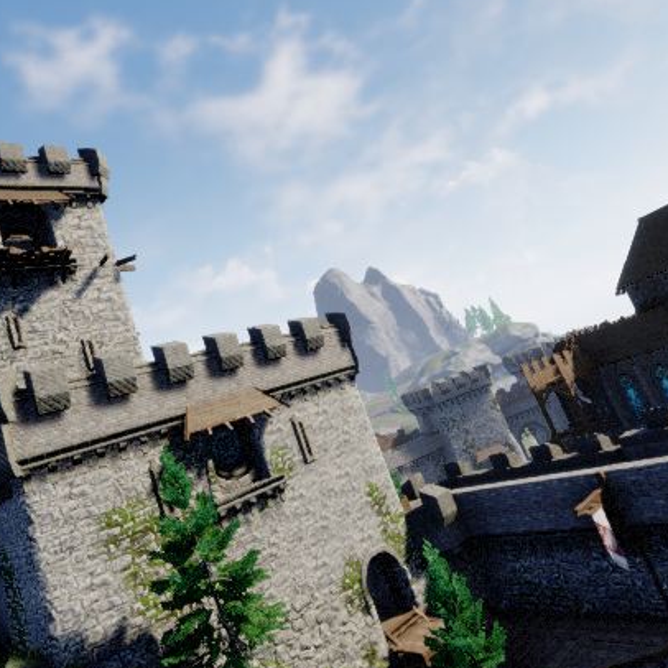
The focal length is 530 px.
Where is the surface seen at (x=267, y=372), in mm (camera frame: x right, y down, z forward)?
(-3833, 2099, 29297)

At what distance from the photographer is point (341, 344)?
110 ft

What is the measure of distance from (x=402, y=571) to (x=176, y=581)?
51.9ft

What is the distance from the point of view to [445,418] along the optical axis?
82.3 m

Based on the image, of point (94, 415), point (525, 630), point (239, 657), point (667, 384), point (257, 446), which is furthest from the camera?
point (667, 384)

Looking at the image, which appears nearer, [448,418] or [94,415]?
[94,415]

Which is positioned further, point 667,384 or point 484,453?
point 484,453

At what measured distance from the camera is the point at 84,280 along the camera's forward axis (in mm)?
30241

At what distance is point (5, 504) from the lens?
2184 cm

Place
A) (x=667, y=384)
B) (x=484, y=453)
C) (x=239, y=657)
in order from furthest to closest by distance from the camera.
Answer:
(x=484, y=453) > (x=667, y=384) > (x=239, y=657)

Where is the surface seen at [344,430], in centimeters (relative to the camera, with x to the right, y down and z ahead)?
(48, 565, 3195)

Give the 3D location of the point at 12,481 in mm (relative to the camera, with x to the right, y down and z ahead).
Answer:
(-13001, 5903, 20605)

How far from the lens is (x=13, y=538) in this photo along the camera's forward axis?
21.4 metres

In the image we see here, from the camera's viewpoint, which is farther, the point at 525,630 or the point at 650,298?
the point at 650,298

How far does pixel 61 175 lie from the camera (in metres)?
30.9

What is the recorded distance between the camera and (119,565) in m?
21.9

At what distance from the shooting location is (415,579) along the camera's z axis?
31.5m

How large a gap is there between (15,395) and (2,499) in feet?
15.3

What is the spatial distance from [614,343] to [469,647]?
37673mm

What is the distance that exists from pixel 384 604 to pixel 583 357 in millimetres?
29545

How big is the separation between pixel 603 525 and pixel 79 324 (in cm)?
2840

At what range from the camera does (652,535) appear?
27.0 m

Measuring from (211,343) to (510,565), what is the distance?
21.7 metres
